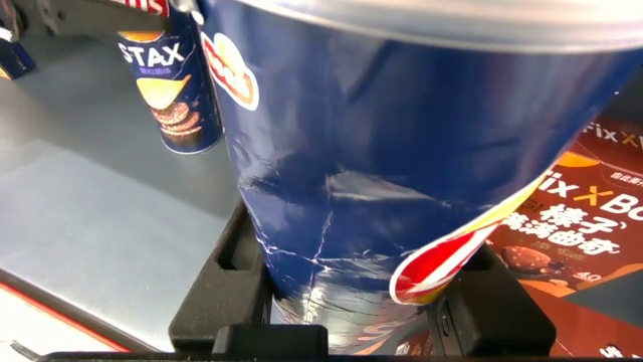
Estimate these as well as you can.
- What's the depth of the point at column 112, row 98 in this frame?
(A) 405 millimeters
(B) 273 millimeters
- A
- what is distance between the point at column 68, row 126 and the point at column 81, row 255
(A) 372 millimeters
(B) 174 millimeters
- B
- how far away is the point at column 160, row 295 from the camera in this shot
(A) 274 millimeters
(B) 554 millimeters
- A
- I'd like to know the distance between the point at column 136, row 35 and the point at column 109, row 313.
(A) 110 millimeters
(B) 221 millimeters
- B
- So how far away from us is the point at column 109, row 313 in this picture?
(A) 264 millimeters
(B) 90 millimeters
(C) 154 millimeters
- A
